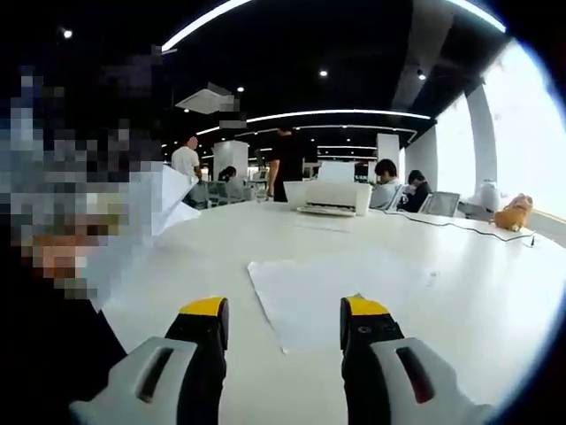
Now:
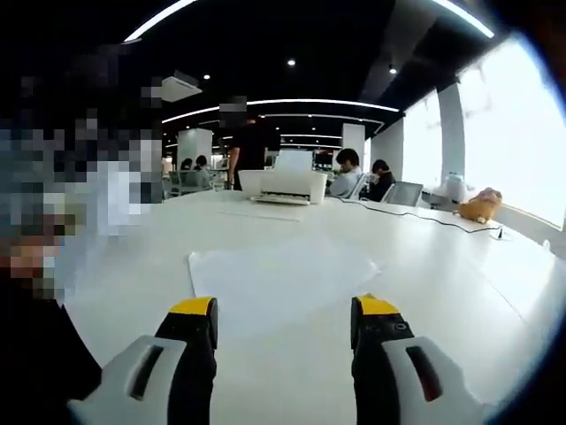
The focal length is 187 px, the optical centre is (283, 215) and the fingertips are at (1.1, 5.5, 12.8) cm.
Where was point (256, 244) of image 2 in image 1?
[314, 254]
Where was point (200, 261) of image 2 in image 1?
[259, 270]
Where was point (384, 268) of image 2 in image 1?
[430, 279]
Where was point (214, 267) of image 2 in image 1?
[274, 276]
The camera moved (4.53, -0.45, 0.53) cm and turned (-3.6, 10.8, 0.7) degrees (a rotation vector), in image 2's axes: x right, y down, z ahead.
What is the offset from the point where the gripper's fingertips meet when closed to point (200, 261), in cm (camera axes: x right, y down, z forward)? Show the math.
Same point in image 1: (259, 270)
Lens distortion: too large to triangulate
Depth by eye ≈ 29.4 cm
Right of the camera ≈ -14.4 cm
Down from the camera ≈ 7.9 cm
Offset = (right, down, depth) − fingertips = (-14.4, 7.9, 29.4) − (1.1, 5.5, 12.8) = (-15.5, 2.4, 16.6) cm
Between the fingers? no
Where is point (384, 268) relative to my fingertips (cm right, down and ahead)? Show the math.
Same point in image 1: (430, 279)
Lens distortion: too large to triangulate
Depth by eye ≈ 28.9 cm
Right of the camera ≈ 18.0 cm
Down from the camera ≈ 9.4 cm
Offset = (right, down, depth) − fingertips = (18.0, 9.4, 28.9) − (1.1, 5.5, 12.8) = (16.9, 3.9, 16.1) cm
Between the fingers? no
